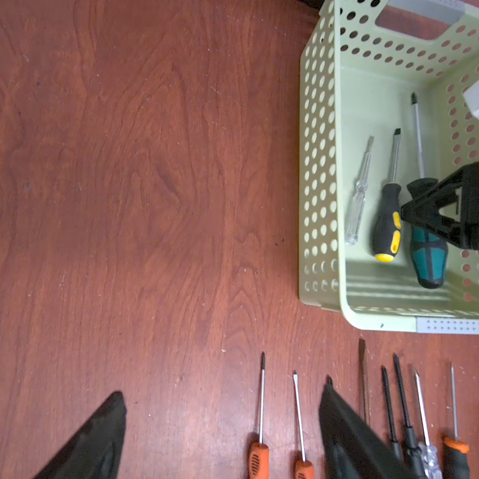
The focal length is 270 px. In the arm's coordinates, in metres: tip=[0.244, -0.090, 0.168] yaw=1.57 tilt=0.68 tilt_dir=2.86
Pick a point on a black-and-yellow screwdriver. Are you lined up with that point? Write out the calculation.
Black-and-yellow screwdriver: pixel (386, 232)
Where the gripper would land if lowered vertically: (188, 332)
Offset right in the image ~ 0.207 m
Offset up in the image ~ 0.094 m
Image right, in the arm's axes = (cos(yaw), sin(yaw)) = (cos(1.57), sin(1.57)) = (0.001, 1.000)
Image up, in the arm's axes = (-sin(yaw), cos(yaw)) = (-1.000, 0.001)
Move = offset right * image right + offset up * image up = 0.207 * (0.001, 1.000) + 0.094 * (-1.000, 0.001) = (-0.094, 0.207) m
Goal = tip + move = (0.244, -0.090) + (-0.094, 0.207) = (0.150, 0.117) m
Length of the move = sqrt((-0.094)**2 + 0.207**2) = 0.227 m
Lined up (within 0.02 m)? 0.227 >= 0.02, so no
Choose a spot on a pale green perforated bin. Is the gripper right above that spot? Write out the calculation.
Pale green perforated bin: pixel (365, 67)
Where the gripper would land if lowered vertically: (188, 332)
Offset right in the image ~ 0.209 m
Offset up in the image ~ 0.291 m
Image right, in the arm's axes = (cos(yaw), sin(yaw)) = (cos(1.57), sin(1.57)) = (0.001, 1.000)
Image up, in the arm's axes = (-sin(yaw), cos(yaw)) = (-1.000, 0.001)
Move = offset right * image right + offset up * image up = 0.209 * (0.001, 1.000) + 0.291 * (-1.000, 0.001) = (-0.291, 0.209) m
Goal = tip + move = (0.244, -0.090) + (-0.291, 0.209) = (-0.047, 0.119) m
Length of the move = sqrt((-0.291)**2 + 0.209**2) = 0.358 m
Lined up (within 0.02 m)? 0.358 >= 0.02, so no
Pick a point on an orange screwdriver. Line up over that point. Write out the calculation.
Orange screwdriver: pixel (258, 451)
Where the gripper would land if lowered vertically: (188, 332)
Offset right in the image ~ 0.063 m
Offset up in the image ~ -0.095 m
Image right, in the arm's axes = (cos(yaw), sin(yaw)) = (cos(1.57), sin(1.57)) = (0.001, 1.000)
Image up, in the arm's axes = (-sin(yaw), cos(yaw)) = (-1.000, 0.001)
Move = offset right * image right + offset up * image up = 0.063 * (0.001, 1.000) + (-0.095) * (-1.000, 0.001) = (0.095, 0.063) m
Goal = tip + move = (0.244, -0.090) + (0.095, 0.063) = (0.339, -0.027) m
Length of the move = sqrt(0.095**2 + 0.063**2) = 0.114 m
Lined up to begin with (within 0.02 m)? 0.114 >= 0.02, so no
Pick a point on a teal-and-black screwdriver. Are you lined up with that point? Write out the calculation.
Teal-and-black screwdriver: pixel (428, 246)
Where the gripper would land if lowered vertically: (188, 332)
Offset right in the image ~ 0.246 m
Offset up in the image ~ 0.078 m
Image right, in the arm's axes = (cos(yaw), sin(yaw)) = (cos(1.57), sin(1.57)) = (0.001, 1.000)
Image up, in the arm's axes = (-sin(yaw), cos(yaw)) = (-1.000, 0.001)
Move = offset right * image right + offset up * image up = 0.246 * (0.001, 1.000) + 0.078 * (-1.000, 0.001) = (-0.078, 0.246) m
Goal = tip + move = (0.244, -0.090) + (-0.078, 0.246) = (0.166, 0.156) m
Length of the move = sqrt((-0.078)**2 + 0.246**2) = 0.258 m
Lined up (within 0.02 m)? 0.258 >= 0.02, so no
